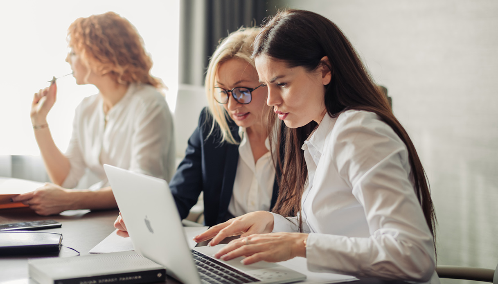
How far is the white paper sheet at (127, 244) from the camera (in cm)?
98.1
